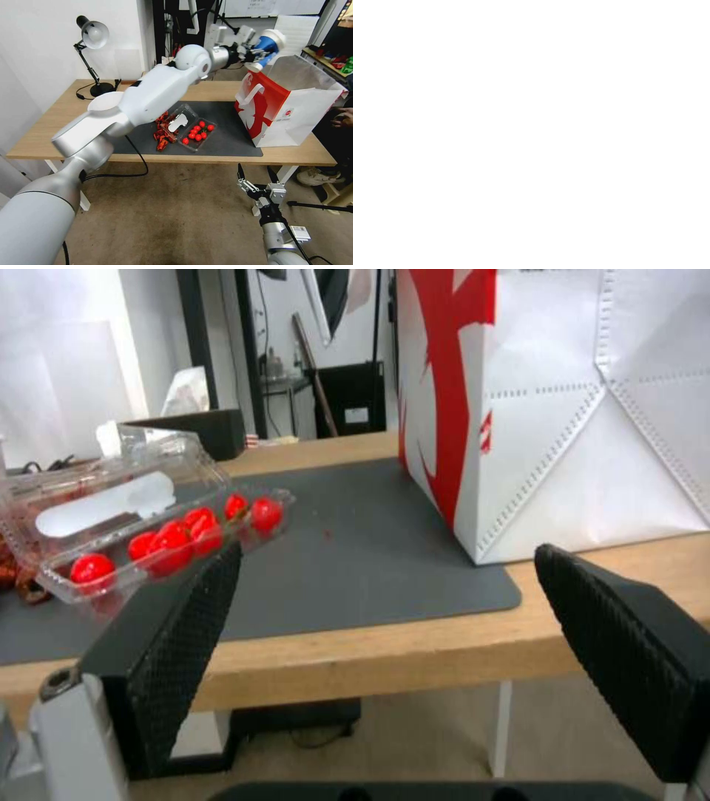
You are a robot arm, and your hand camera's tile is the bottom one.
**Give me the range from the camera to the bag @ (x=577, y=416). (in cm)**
Approx. 25.0cm.

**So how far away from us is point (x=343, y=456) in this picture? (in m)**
Approx. 0.642m.

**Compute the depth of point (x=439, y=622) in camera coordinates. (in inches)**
Approx. 8.9in.

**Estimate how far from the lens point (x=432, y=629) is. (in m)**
Approx. 0.222m.

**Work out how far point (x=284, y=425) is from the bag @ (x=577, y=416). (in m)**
Approx. 1.779m.

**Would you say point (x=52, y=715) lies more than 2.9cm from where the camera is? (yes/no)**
Yes.

